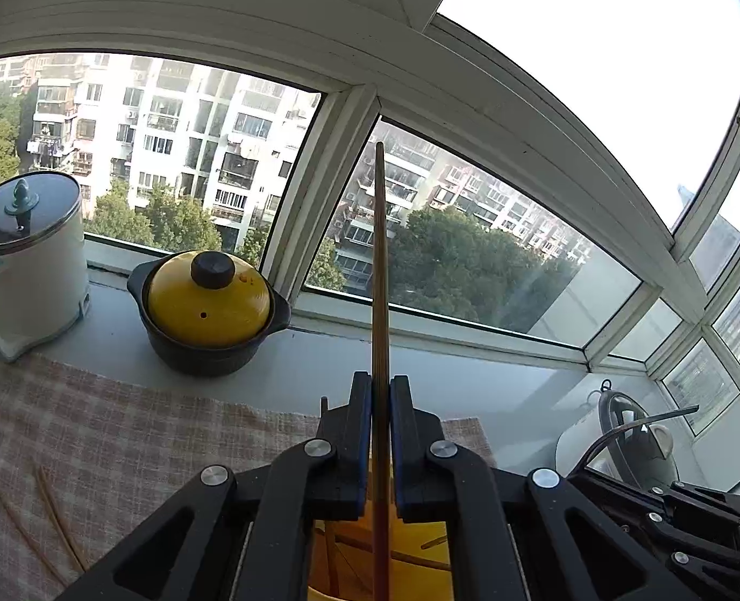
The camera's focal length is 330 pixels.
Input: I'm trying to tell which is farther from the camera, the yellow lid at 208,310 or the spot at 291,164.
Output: The spot at 291,164 is more distant.
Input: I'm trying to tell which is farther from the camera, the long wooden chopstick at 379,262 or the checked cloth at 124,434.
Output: The checked cloth is more distant.
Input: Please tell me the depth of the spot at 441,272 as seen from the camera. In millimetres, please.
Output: 557 millimetres or so.
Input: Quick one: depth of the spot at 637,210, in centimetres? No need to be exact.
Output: About 44 centimetres from the camera.
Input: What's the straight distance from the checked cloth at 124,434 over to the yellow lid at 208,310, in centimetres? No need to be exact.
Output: approx 16 centimetres
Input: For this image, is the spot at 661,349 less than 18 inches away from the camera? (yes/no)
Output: No.
